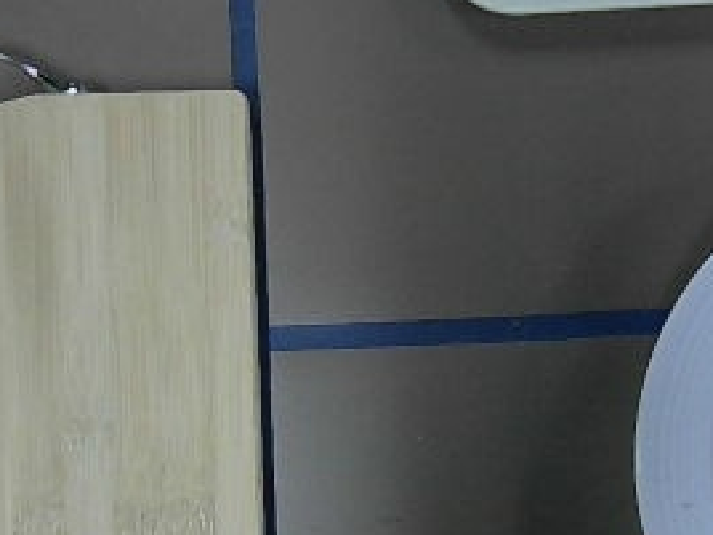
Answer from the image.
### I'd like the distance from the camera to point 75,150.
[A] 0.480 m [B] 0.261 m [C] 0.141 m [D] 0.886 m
[A]

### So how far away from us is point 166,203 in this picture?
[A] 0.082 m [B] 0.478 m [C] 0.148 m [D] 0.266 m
[B]

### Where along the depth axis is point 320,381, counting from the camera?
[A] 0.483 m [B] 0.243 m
[A]

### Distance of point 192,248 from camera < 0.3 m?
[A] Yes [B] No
[B]

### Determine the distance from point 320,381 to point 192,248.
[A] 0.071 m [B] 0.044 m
[A]

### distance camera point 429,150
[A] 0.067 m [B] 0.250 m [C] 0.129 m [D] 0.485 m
[D]

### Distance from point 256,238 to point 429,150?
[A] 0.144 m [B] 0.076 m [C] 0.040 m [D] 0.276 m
[B]

